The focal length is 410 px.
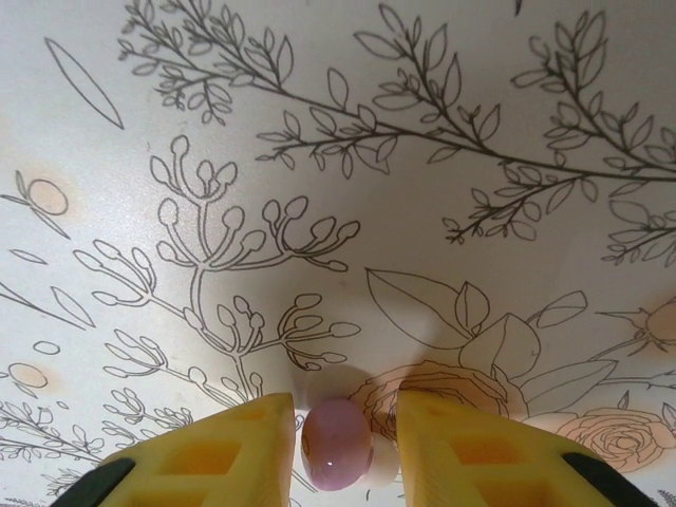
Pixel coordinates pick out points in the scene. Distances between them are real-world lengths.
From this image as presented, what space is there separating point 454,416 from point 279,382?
39 mm

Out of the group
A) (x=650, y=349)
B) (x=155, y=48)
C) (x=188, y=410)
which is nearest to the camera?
(x=155, y=48)

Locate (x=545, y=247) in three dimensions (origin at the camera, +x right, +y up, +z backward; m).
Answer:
(0.034, 0.001, -0.068)

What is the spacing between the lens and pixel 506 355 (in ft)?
0.268

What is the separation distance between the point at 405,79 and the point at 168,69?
3.3 centimetres

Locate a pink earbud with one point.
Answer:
[336,446]

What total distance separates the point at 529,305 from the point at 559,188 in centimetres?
2.3

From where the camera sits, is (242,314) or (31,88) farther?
(242,314)

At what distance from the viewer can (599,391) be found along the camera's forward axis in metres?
0.085

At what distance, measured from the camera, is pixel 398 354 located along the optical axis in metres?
0.084

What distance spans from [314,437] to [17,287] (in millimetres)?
69

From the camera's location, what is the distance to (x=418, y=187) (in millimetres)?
64

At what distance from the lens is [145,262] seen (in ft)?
0.252

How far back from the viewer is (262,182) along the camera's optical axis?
66 millimetres

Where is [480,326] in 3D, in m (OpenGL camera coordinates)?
(0.026, -0.014, -0.078)

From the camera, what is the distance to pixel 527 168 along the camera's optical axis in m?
0.061

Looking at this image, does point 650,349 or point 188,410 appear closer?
point 650,349

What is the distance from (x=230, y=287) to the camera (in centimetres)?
7.8
